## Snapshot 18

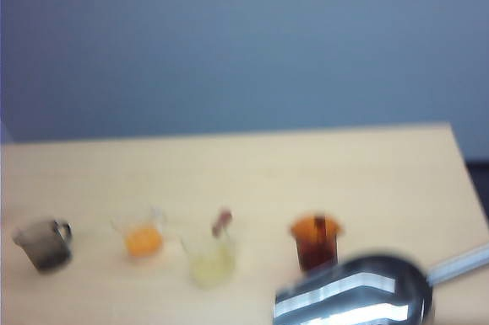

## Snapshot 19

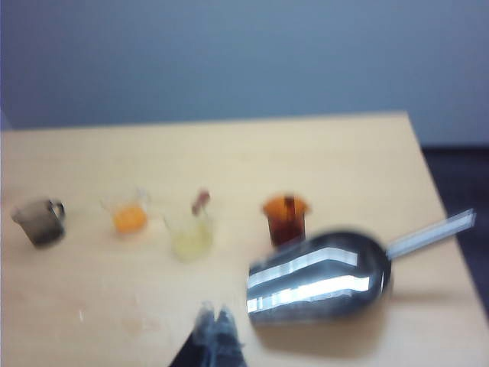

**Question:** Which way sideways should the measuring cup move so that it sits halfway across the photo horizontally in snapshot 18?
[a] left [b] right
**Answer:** b

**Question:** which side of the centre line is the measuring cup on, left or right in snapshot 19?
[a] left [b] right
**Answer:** a

